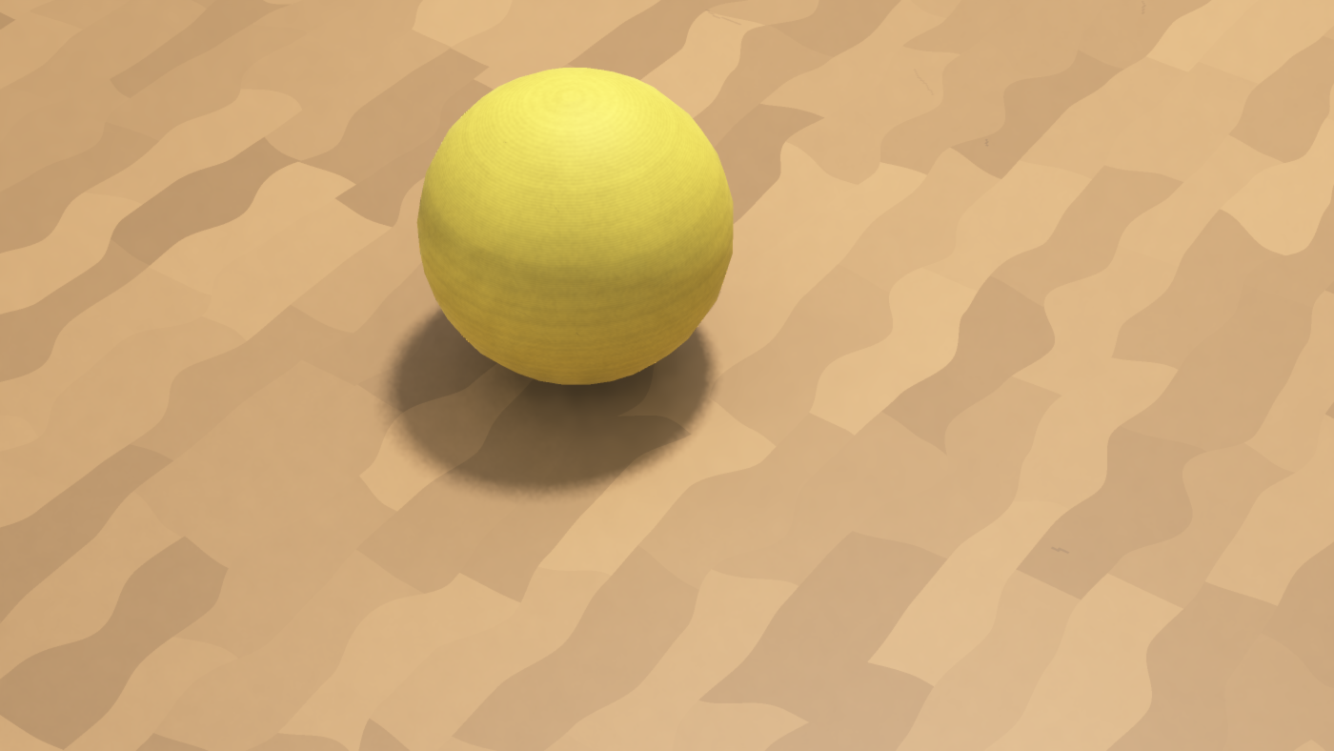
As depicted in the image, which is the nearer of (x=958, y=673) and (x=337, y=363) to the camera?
(x=958, y=673)

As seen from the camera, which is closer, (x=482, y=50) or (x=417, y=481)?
(x=417, y=481)

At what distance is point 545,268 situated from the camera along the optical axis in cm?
42.6

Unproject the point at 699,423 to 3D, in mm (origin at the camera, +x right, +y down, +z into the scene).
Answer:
(6, 9, 455)

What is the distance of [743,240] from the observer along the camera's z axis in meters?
0.49

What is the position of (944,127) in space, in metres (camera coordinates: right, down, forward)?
(0.058, -0.051, 0.522)

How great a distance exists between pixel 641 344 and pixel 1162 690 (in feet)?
0.35

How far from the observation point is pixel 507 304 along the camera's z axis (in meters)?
0.43

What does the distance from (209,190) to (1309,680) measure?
0.778 feet

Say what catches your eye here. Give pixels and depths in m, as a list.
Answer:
- ball (576, 226): 0.424 m

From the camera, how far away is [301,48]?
54.6 centimetres

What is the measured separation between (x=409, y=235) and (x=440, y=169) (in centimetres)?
5.9

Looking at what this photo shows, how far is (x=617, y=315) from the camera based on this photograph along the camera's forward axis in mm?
431

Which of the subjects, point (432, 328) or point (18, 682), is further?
point (432, 328)

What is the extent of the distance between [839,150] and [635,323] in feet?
0.33

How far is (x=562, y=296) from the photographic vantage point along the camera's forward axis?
428 millimetres

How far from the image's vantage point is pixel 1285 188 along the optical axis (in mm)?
505

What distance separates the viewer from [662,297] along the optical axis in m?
0.43
